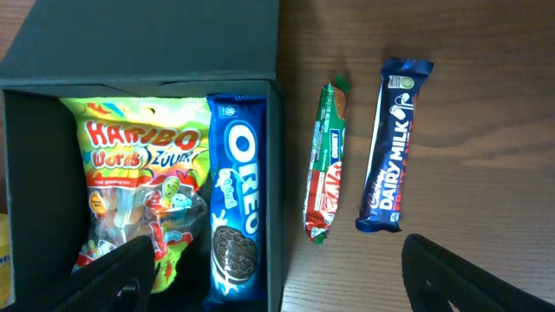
What's the horizontal offset of the Oreo packet seen at (238,125) from the tool tip in this view, in cm?
left by 3.0 cm
depth from camera for the green-and-red packet seen at (328,139)
Give it in cm.
about 22.7 cm
How far left or right should I steer the arm to line up with the green-and-red packet seen at (328,139), in cm?
right by 4.2 cm
Along the approach direction, how far is the Oreo packet seen at (238,125) past the fingertips, in cm?
about 14.2 cm
